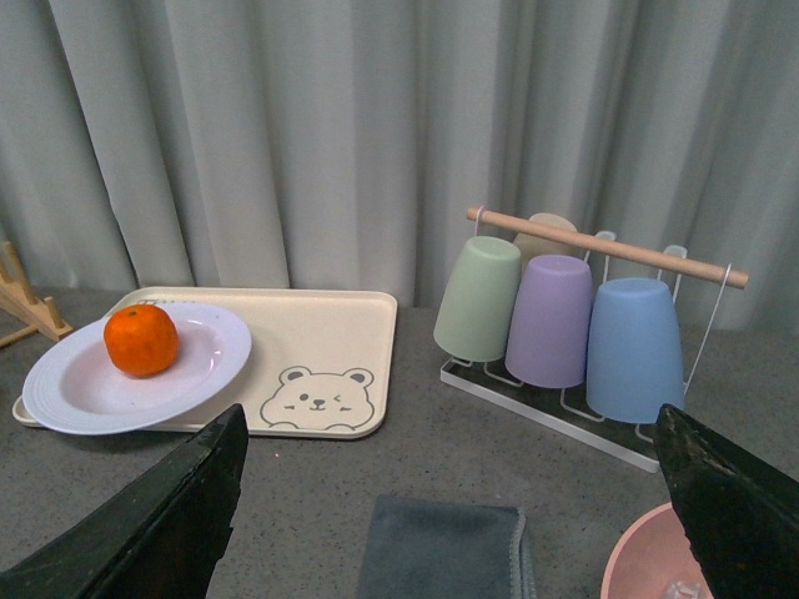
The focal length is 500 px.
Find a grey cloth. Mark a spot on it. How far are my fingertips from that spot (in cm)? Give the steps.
Where the fingertips would meet: pixel (439, 417), depth ≈ 10.0 cm
Grey cloth: pixel (442, 549), depth ≈ 36.3 cm
Ahead = object depth - fingertip depth = 36.3 - 10.0 = 26.3 cm
Right of the fingertips ≈ 2.3 cm
Down from the fingertips ≈ 15.7 cm
Straight-line distance = √(ahead² + right² + down²) = √(26.3² + 2.3² + 15.7²) = 30.7 cm
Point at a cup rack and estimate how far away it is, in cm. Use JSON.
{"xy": [611, 243], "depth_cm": 44.7}
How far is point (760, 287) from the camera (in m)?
0.635
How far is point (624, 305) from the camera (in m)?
0.389
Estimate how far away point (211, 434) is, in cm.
8.7
